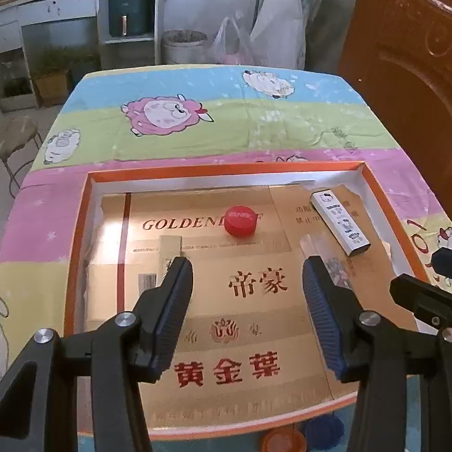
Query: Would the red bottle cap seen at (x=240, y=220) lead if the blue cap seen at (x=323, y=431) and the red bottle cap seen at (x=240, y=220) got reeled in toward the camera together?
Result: No.
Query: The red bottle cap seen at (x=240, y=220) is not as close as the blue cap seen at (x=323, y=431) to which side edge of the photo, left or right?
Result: Right.
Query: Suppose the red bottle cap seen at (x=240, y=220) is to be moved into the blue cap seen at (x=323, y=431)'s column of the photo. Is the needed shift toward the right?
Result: Yes.
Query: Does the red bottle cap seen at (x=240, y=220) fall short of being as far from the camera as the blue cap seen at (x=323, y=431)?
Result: No.
